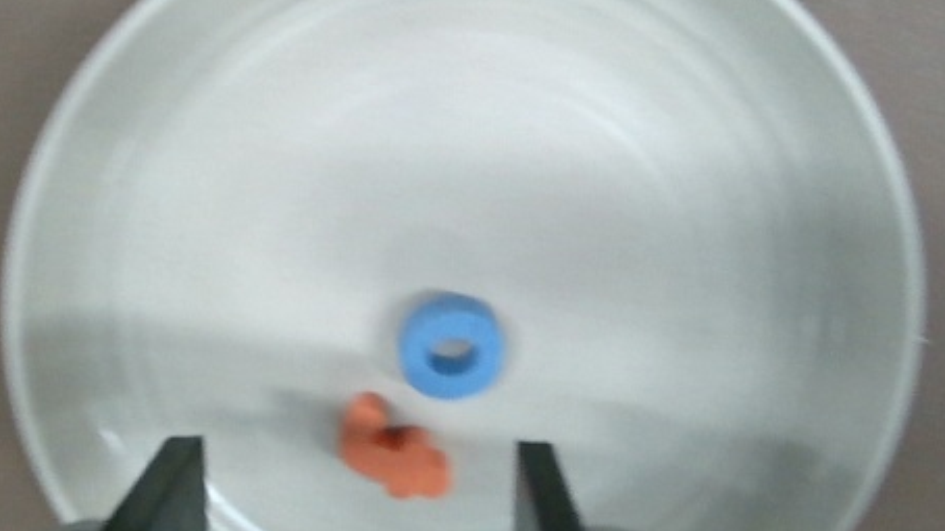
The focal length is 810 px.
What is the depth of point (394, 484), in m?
0.197
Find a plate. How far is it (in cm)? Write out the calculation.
Position in the image: (511, 92)
Opposite edges: (16, 411), (887, 133)
Size in pixels = √((887 - 16)² + (411 - 133)²) = 914 px
Actual size ≈ 19.3 cm
Distance from the camera = focal length × actual size / size in pixels = 810 × 19.3 / 914 = 17.1 cm
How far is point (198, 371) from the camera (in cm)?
19.5
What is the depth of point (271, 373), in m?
0.196
